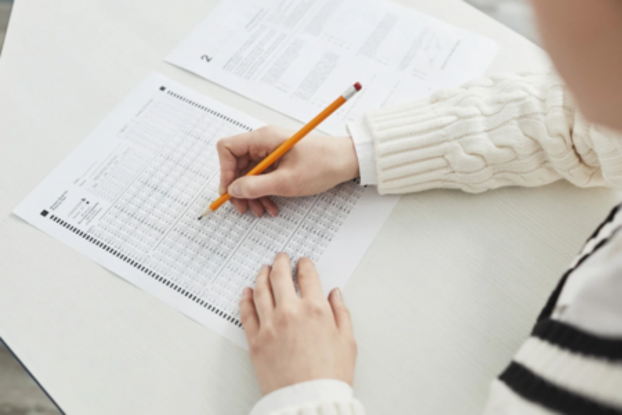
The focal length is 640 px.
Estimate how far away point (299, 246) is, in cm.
56.2
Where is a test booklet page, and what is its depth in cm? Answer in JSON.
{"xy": [166, 204], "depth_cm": 58.4}
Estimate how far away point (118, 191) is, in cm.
59.2
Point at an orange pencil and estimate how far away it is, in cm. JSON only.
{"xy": [290, 143], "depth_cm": 56.2}
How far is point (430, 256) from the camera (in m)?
0.555
